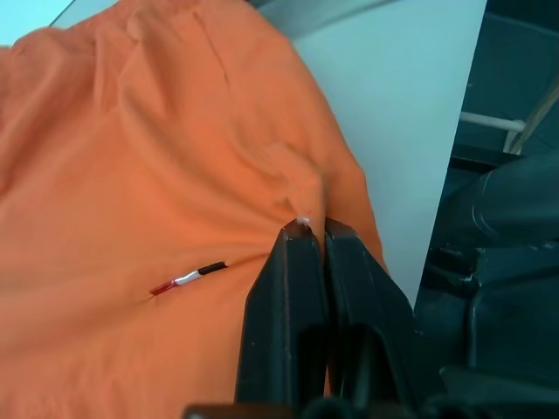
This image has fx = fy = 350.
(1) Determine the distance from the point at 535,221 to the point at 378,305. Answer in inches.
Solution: 15.7in.
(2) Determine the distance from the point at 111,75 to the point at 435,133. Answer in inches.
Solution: 8.3in.
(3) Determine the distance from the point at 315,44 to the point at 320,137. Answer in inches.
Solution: 7.8in.
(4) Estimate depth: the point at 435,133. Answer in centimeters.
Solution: 21.9cm.
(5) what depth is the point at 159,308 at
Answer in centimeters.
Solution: 12.4cm.
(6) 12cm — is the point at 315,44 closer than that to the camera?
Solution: Nope.
